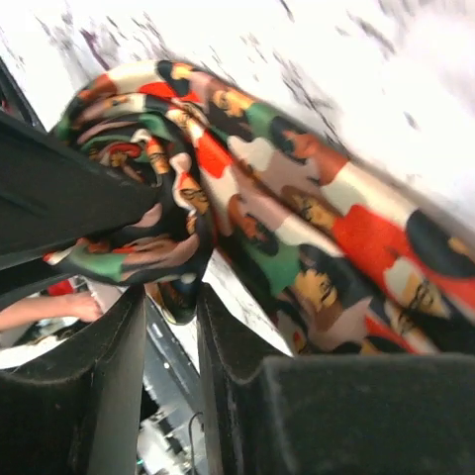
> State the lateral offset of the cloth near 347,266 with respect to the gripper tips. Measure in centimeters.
4.2 centimeters to the right
